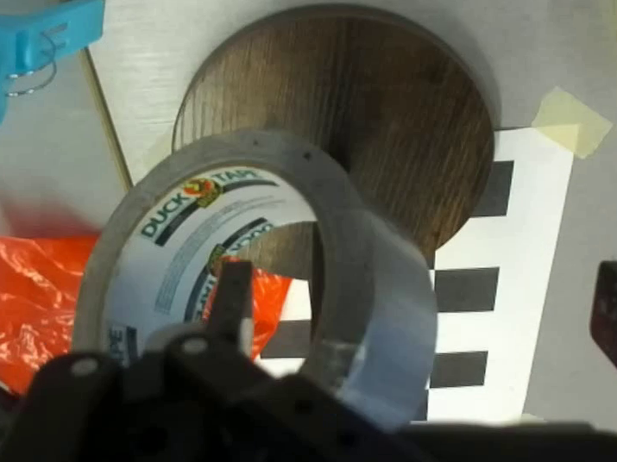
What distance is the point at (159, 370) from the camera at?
0.115 metres.
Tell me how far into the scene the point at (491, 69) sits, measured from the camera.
0.316 metres.
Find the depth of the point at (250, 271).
0.149 metres.
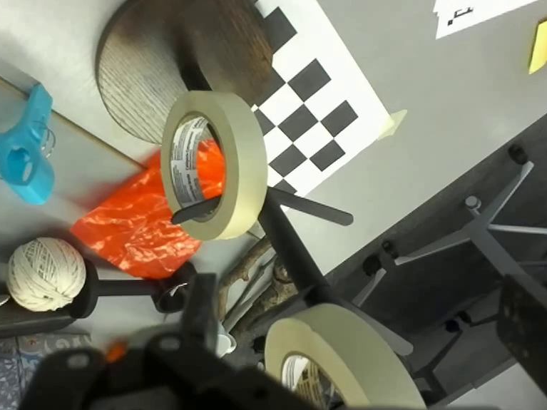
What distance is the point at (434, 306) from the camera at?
3.076 metres.
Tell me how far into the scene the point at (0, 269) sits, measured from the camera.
0.591 metres.
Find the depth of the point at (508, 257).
2.120 metres.
